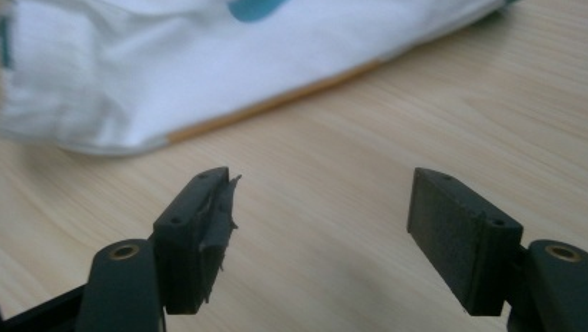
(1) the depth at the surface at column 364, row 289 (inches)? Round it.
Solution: Roughly 5 in
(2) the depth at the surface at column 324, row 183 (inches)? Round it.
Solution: Roughly 6 in
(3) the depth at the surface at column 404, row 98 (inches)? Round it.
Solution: Roughly 7 in
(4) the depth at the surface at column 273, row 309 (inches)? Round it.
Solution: Roughly 5 in
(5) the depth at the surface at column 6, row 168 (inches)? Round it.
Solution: Roughly 7 in
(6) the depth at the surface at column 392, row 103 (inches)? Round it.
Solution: Roughly 7 in
